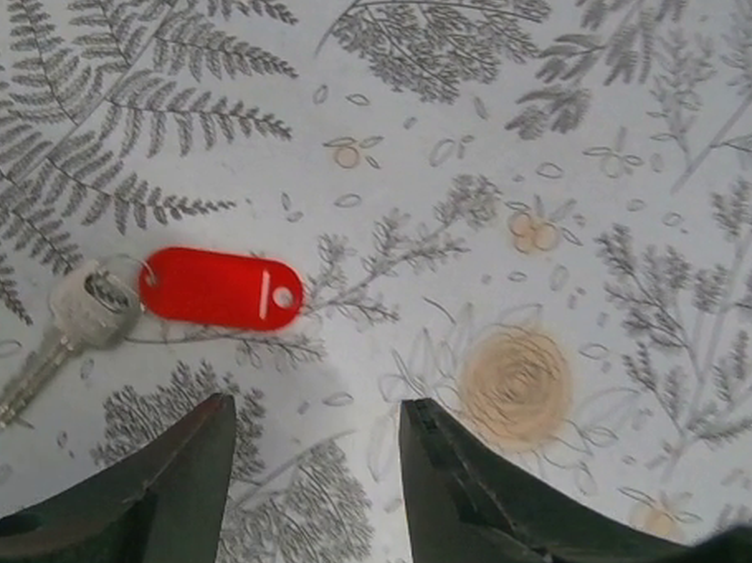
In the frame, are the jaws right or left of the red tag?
Right
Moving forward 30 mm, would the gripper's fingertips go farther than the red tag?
No
